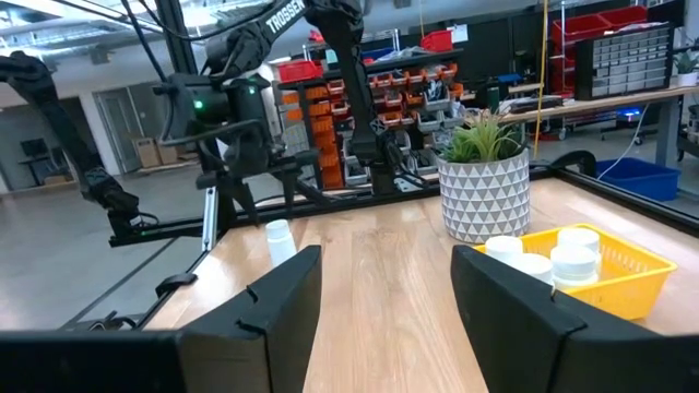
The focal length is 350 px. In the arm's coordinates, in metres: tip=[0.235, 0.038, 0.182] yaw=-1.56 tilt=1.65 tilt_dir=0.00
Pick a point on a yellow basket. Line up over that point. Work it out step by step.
Yellow basket: at (625, 293)
Where the gripper would land: below the image
Error right in the image ≈ 0.205 m
Error up in the image ≈ 0.176 m
Image right, in the arm's axes = (cos(yaw), sin(yaw)) = (cos(-1.56), sin(-1.56)) = (0.011, -1.000)
Image up, in the arm's axes = (-sin(yaw), cos(yaw)) = (1.000, 0.011)
Move = error right · image right + error up · image up = 0.205 · (0.011, -1.000) + 0.176 · (1.000, 0.011) = (0.178, -0.203) m
Goal = tip + move = (0.235, 0.038) + (0.178, -0.203) = (0.413, -0.165) m
Length of the move = √(0.178² + (-0.203)²) = 0.270 m
Lined up already (within 0.02 m)? 0.270 ≥ 0.02, so no
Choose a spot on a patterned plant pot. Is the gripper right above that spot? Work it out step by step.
Patterned plant pot: at (484, 187)
Where the gripper would land: below the image
Error right in the image ≈ 0.157 m
Error up in the image ≈ 0.383 m
Image right, in the arm's axes = (cos(yaw), sin(yaw)) = (cos(-1.56), sin(-1.56)) = (0.011, -1.000)
Image up, in the arm's axes = (-sin(yaw), cos(yaw)) = (1.000, 0.011)
Move = error right · image right + error up · image up = 0.157 · (0.011, -1.000) + 0.383 · (1.000, 0.011) = (0.385, -0.153) m
Goal = tip + move = (0.235, 0.038) + (0.385, -0.153) = (0.620, -0.115) m
Length of the move = √(0.385² + (-0.153)²) = 0.414 m
Lined up (within 0.02 m)? 0.414 ≥ 0.02, so no
